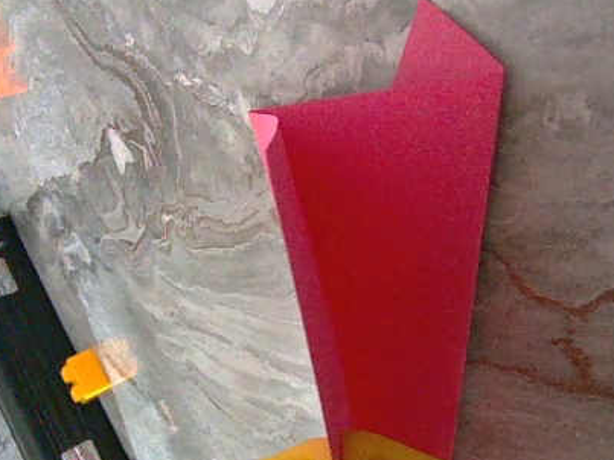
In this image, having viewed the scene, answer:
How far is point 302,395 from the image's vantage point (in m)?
0.185

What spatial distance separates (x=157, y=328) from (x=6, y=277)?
0.936ft

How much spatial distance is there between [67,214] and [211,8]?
9.35 inches

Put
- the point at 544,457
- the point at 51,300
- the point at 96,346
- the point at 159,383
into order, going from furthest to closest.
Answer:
the point at 51,300 > the point at 96,346 > the point at 159,383 > the point at 544,457

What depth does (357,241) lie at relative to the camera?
106 millimetres

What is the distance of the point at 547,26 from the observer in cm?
8.0

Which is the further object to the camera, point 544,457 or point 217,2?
point 217,2

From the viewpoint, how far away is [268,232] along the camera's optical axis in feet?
0.537

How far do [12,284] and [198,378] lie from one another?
0.317 m

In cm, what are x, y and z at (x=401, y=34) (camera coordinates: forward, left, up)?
(10.1, -1.6, 3.3)

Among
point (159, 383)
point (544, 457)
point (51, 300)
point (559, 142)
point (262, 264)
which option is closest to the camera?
point (559, 142)

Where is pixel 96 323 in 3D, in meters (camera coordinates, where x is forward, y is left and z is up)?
(0.396, 0.138, -0.062)

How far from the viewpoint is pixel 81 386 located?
17.07 inches

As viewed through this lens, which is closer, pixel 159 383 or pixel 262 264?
pixel 262 264

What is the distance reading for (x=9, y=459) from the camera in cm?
68.2

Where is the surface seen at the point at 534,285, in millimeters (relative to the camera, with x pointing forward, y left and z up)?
(97, -38, -9)

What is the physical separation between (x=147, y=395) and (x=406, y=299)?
0.288 meters

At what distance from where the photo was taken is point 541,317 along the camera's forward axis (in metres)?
0.098

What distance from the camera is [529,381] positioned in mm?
106

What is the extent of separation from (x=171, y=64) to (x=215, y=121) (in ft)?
0.081

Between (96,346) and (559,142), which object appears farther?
(96,346)

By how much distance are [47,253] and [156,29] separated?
0.317 metres

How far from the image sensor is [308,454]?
0.270 ft
